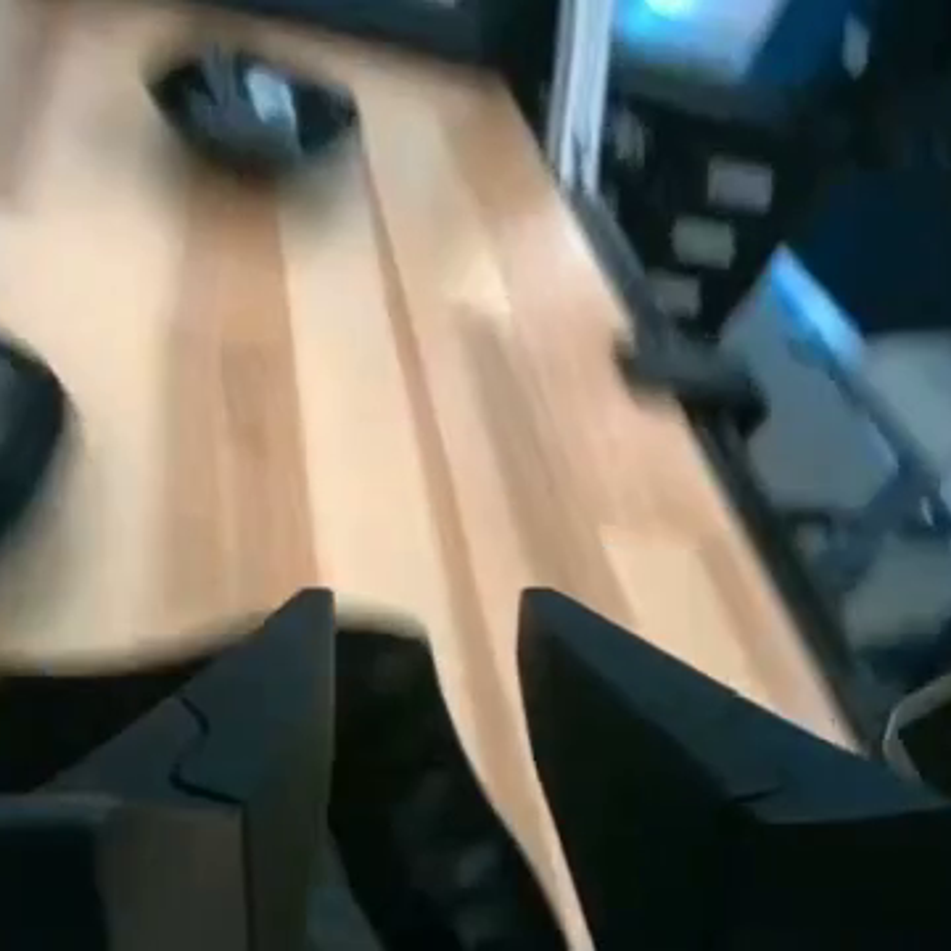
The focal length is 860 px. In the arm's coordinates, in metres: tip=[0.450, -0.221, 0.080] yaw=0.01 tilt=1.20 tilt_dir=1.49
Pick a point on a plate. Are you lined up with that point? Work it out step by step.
Plate: at (397, 775)
Where the gripper would land if lowered vertically: (310, 893)
Gap right in the image ≈ 0.016 m
Gap up in the image ≈ 0.024 m
Image right, in the arm's axes = (cos(yaw), sin(yaw)) = (cos(0.01), sin(0.01)) = (1.000, 0.010)
Image up, in the arm's axes = (-sin(yaw), cos(yaw)) = (-0.010, 1.000)
Move = gap right × image right + gap up × image up = 0.016 × (1.000, 0.010) + 0.024 × (-0.010, 1.000) = (0.016, 0.024) m
New position = tip + move = (0.450, -0.221) + (0.016, 0.024) = (0.466, -0.197) m
Distance to move = √(0.016² + 0.024²) = 0.029 m
Lined up (within 0.02 m)? 0.029 ≥ 0.02, so no
